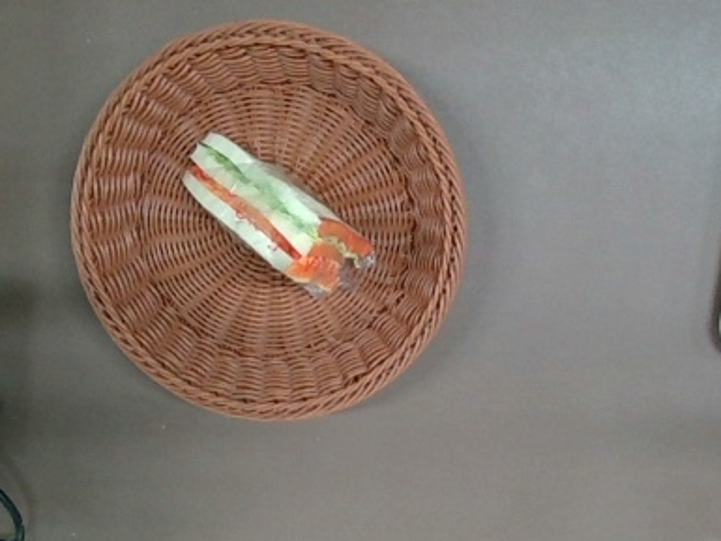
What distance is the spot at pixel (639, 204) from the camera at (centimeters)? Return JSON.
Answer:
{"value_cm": 59}
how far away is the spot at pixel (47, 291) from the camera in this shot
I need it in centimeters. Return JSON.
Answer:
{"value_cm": 61}
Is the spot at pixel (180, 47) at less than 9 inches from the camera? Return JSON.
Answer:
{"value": false}
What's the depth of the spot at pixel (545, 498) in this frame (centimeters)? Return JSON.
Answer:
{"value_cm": 63}
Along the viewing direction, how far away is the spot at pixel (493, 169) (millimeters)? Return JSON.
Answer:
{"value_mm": 591}
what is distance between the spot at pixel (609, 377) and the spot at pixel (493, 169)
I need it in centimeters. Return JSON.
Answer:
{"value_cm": 20}
